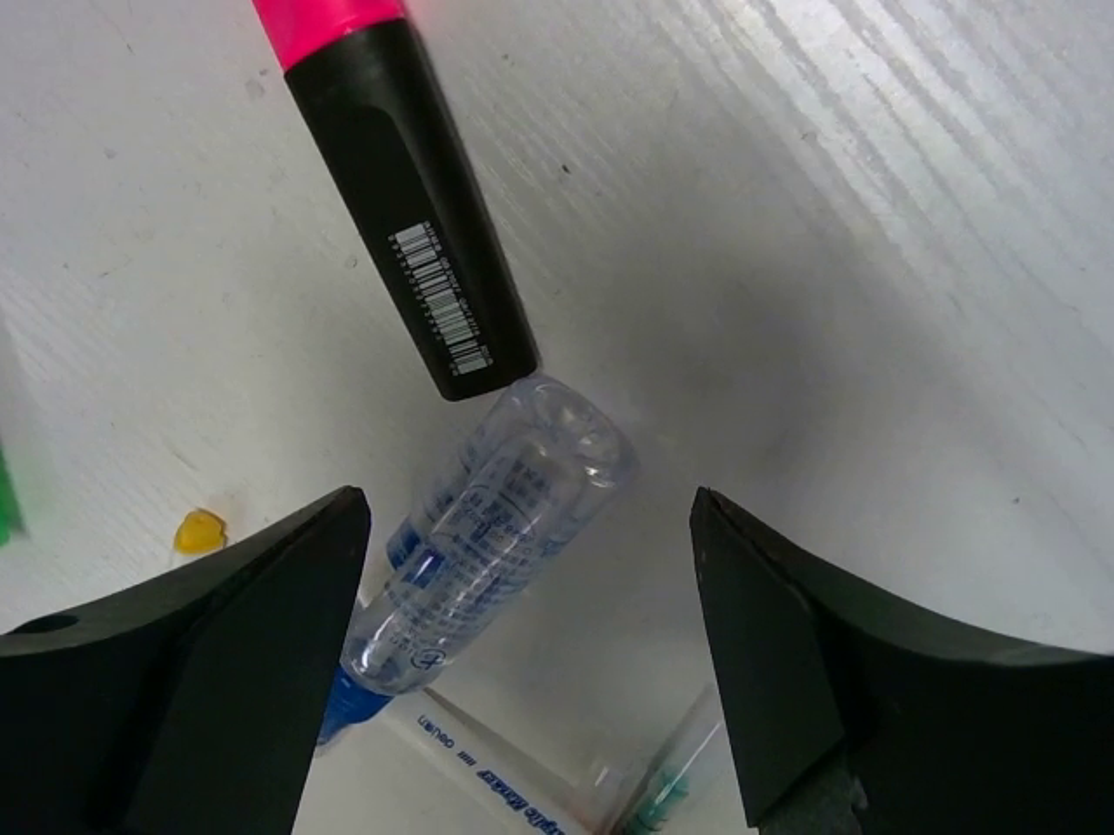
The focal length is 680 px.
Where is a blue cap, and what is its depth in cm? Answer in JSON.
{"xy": [354, 703], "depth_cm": 18.1}
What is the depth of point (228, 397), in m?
0.180
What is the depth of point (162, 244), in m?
0.167
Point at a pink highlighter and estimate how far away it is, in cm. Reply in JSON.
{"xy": [361, 82], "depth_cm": 12.6}
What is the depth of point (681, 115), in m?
0.130
